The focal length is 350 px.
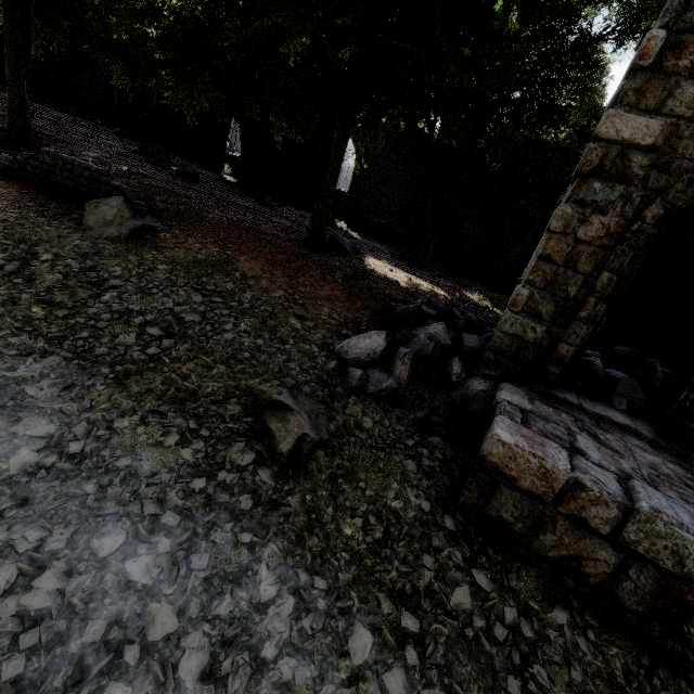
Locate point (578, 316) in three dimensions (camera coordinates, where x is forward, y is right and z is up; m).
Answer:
(5.26, 3.51, 0.47)

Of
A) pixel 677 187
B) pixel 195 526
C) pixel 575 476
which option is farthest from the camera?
pixel 677 187

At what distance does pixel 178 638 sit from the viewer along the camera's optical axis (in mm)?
2787

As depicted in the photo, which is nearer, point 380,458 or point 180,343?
point 380,458

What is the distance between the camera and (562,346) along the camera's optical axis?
17.9 feet

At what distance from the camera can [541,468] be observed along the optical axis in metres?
3.81

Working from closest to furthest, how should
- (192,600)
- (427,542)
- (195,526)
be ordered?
(192,600), (195,526), (427,542)

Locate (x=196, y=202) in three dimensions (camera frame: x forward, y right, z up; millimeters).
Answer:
(10453, -4524, 4361)

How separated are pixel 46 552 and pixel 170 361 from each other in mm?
2640

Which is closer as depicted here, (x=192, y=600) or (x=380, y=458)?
(x=192, y=600)

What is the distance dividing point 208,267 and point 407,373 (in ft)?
15.8

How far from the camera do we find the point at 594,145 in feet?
15.7

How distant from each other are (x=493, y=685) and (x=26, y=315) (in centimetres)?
724

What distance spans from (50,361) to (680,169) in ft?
28.0

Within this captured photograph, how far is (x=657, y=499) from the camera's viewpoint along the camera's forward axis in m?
3.62

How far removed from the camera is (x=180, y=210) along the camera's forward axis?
920 cm

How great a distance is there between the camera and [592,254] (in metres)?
5.07

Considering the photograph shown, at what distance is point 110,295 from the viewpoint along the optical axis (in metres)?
5.93

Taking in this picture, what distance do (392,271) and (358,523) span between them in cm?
880

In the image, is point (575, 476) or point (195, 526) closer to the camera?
point (195, 526)

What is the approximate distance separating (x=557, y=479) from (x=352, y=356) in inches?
136

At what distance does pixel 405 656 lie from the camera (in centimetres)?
310

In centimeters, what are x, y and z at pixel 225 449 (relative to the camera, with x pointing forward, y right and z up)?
(423, -149, -125)
